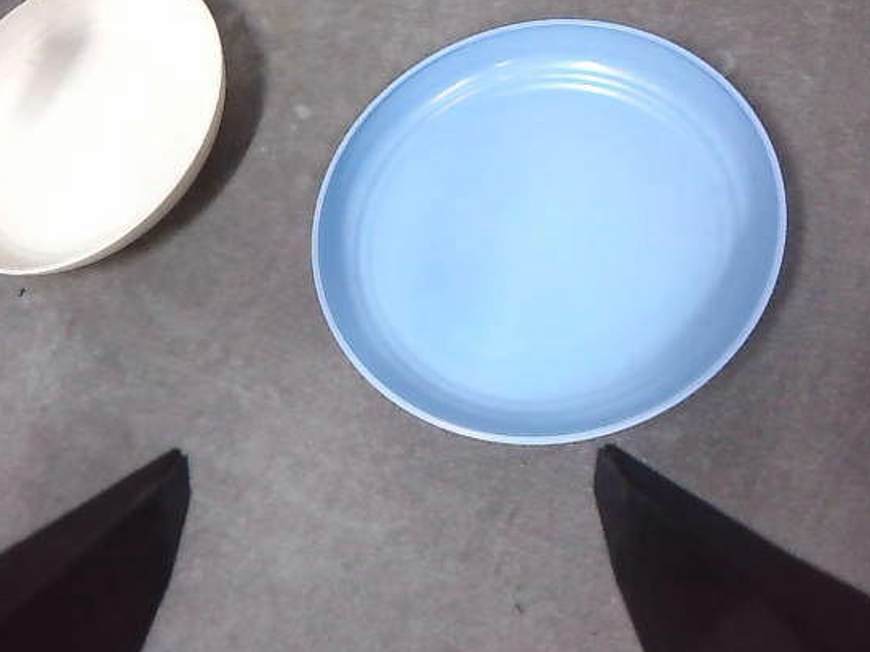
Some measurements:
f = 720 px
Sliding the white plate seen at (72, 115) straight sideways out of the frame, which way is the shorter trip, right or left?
left
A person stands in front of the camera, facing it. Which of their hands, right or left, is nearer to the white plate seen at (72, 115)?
right
